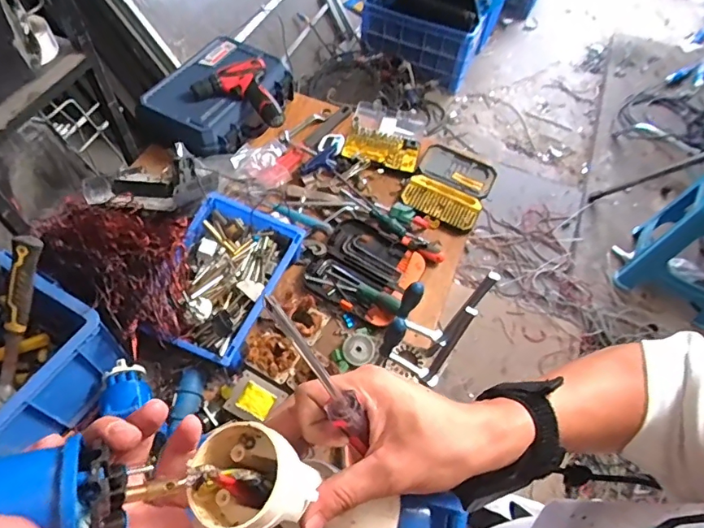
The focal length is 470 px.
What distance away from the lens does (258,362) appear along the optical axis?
2.797 ft

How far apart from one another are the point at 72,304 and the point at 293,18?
219.1 cm

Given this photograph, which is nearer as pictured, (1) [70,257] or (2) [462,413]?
(2) [462,413]

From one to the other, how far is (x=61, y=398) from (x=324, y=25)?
2.493m

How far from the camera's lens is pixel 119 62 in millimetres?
1853

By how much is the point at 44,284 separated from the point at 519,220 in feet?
6.438

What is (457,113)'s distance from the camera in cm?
275.6

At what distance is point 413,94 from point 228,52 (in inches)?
60.47

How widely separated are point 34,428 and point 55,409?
0.036 m

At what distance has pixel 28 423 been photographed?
71.4cm

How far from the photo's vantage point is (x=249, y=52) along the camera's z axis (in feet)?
4.116

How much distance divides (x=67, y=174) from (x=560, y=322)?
6.021 ft

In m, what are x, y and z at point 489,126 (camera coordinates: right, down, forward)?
(0.796, -0.796, 2.727)

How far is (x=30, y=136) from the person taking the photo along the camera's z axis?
4.384 ft

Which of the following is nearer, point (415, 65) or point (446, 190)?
point (446, 190)

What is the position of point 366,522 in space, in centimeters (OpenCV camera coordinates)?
(0.8, 14.9, 27.2)

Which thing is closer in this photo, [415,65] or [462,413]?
[462,413]

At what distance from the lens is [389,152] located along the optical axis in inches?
48.20

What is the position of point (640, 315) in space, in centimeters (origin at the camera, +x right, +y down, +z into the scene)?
(124.6, 22.3, 203.5)

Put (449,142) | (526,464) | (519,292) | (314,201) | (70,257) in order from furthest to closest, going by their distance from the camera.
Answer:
1. (449,142)
2. (519,292)
3. (314,201)
4. (70,257)
5. (526,464)

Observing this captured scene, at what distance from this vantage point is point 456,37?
8.697 ft

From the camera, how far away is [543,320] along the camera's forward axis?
1914 millimetres

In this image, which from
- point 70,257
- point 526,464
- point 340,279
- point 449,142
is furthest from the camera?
point 449,142
